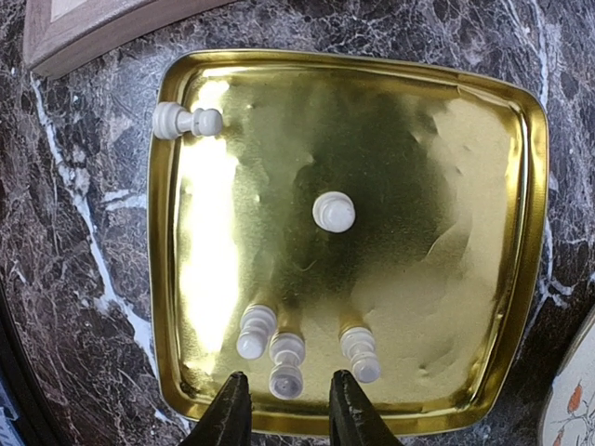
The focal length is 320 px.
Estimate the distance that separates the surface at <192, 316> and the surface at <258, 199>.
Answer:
63 mm
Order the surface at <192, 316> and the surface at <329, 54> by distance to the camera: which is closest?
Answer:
the surface at <329, 54>
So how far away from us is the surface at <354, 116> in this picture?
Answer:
126 mm
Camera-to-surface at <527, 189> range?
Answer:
123 mm
